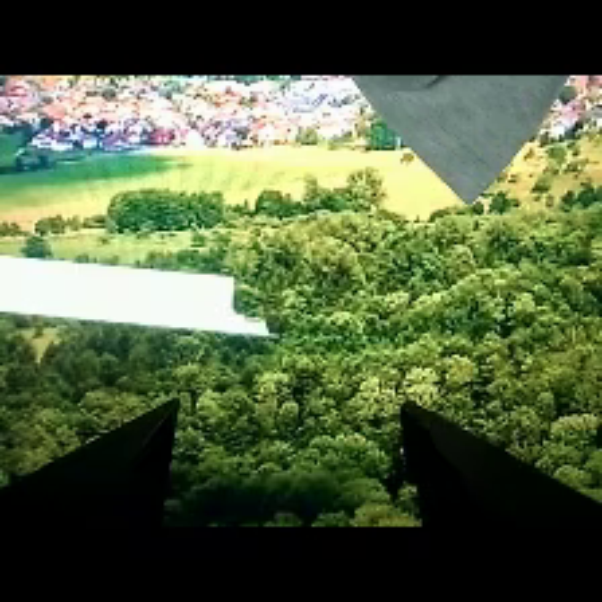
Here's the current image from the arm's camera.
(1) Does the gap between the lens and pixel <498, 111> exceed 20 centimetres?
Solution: yes
